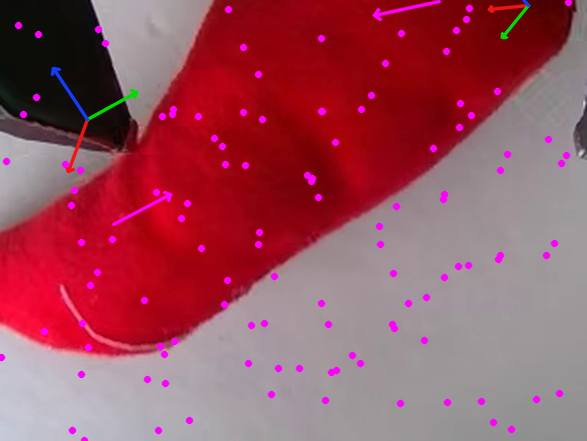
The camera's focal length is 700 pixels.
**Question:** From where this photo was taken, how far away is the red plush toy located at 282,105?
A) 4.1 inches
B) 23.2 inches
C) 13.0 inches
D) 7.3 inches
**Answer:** A

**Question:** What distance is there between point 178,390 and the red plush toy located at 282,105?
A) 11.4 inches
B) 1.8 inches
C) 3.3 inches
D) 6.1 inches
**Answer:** C

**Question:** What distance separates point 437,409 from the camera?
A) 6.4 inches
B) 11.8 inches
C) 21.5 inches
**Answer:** A

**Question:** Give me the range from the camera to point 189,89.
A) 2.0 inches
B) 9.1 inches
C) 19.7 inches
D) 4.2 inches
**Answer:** D

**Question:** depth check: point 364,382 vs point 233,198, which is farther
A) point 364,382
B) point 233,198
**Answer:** A

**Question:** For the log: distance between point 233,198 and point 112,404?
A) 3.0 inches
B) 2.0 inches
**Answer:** A

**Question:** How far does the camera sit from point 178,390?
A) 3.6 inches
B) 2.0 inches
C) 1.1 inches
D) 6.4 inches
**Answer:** D

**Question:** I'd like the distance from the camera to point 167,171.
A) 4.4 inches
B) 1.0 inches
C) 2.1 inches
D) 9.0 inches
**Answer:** A

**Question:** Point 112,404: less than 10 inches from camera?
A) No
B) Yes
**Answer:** B

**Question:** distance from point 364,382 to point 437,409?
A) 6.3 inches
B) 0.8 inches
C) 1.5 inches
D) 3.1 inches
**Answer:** B

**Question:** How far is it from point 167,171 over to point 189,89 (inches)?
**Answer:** 0.5 inches.

